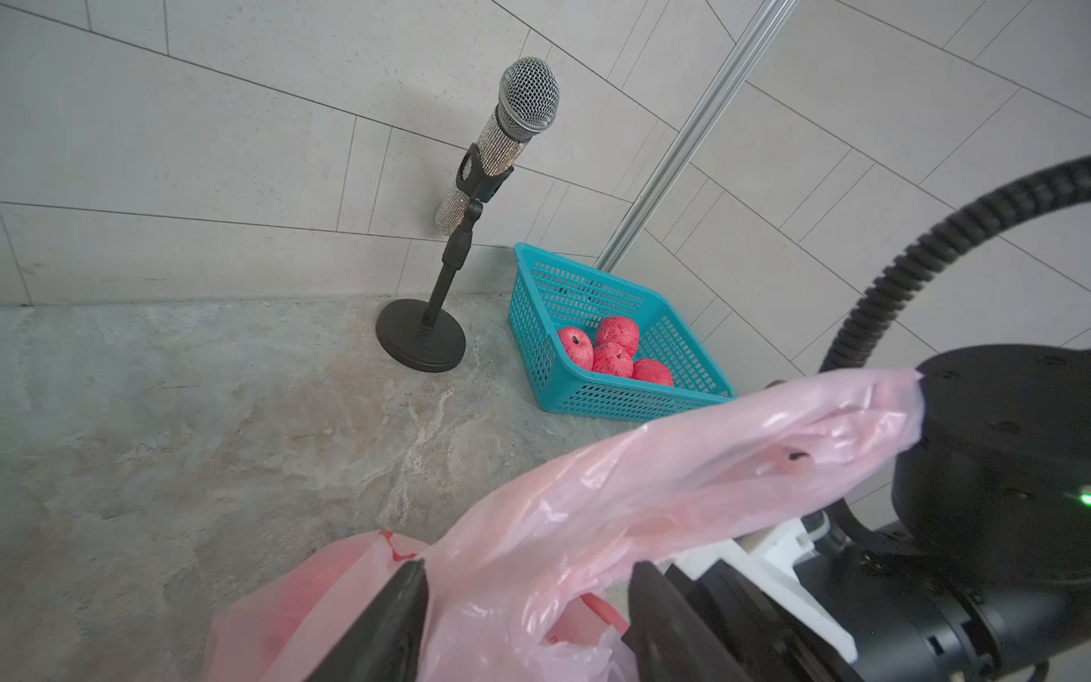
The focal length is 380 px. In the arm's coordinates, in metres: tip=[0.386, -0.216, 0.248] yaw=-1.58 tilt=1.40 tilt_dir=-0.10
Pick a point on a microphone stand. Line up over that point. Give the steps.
Microphone stand: pixel (422, 337)
Going straight down, the gripper lands: below the picture
Offset right in the picture ≈ -0.041 m
Offset up in the picture ≈ 0.334 m
Picture right, in the arm's axes = (cos(yaw), sin(yaw)) = (cos(-1.58), sin(-1.58)) = (-0.009, -1.000)
Picture up, in the arm's axes = (-sin(yaw), cos(yaw)) = (1.000, -0.009)
Move = offset right × picture right + offset up × picture up = -0.041 × (-0.009, -1.000) + 0.334 × (1.000, -0.009) = (0.334, 0.038) m
Target = tip + move = (0.386, -0.216) + (0.334, 0.038) = (0.720, -0.178) m
Distance to move = √(0.334² + 0.038²) = 0.336 m
Lined up before the move (within 0.02 m)? 0.336 ≥ 0.02, so no
